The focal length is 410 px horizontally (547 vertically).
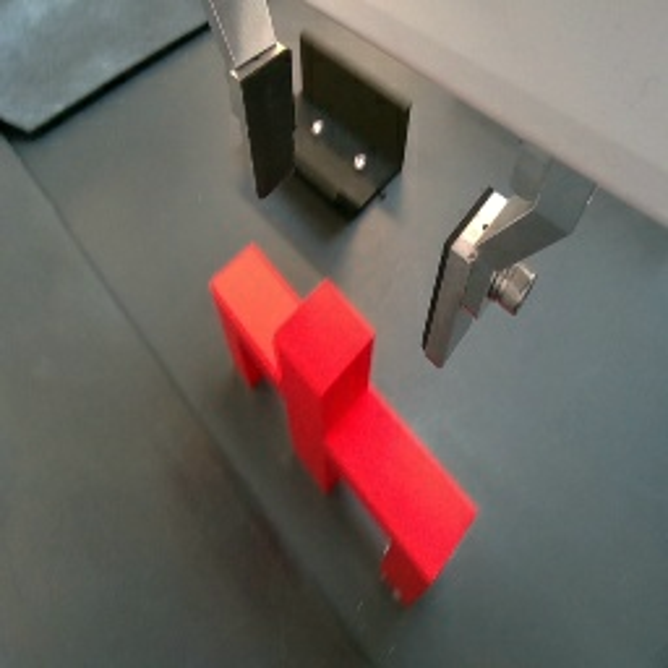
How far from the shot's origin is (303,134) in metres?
0.366

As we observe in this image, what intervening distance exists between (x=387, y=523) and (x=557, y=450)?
144 millimetres

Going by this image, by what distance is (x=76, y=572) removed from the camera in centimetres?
15.7

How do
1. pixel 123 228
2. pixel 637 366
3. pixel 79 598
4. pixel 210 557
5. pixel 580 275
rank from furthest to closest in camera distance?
pixel 123 228 > pixel 580 275 > pixel 637 366 > pixel 210 557 > pixel 79 598

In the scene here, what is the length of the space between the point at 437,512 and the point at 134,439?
0.156m

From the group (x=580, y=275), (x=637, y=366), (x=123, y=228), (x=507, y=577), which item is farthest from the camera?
(x=123, y=228)

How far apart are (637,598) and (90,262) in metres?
0.398

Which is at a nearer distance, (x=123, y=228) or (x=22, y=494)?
(x=22, y=494)

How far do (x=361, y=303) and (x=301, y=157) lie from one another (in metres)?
0.096

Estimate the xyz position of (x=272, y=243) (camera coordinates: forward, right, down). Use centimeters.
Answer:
(32.4, -4.3, -5.4)

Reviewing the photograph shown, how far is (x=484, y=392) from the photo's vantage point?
269 millimetres

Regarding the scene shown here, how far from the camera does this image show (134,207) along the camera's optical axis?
1.124 ft

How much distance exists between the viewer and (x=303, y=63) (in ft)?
1.215

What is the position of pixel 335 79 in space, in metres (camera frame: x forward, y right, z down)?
(0.351, 0.008, -0.165)

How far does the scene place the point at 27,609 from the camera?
0.463 feet

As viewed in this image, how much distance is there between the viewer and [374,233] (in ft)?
1.073

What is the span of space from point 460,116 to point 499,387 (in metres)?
0.217

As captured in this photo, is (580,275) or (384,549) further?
(580,275)

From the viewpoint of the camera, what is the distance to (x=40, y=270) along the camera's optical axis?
0.268 m

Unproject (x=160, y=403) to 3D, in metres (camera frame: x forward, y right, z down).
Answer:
(0.245, -0.100, 0.032)

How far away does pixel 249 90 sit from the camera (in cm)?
14.5

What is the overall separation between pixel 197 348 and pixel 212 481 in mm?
87

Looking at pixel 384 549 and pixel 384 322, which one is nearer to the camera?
pixel 384 549
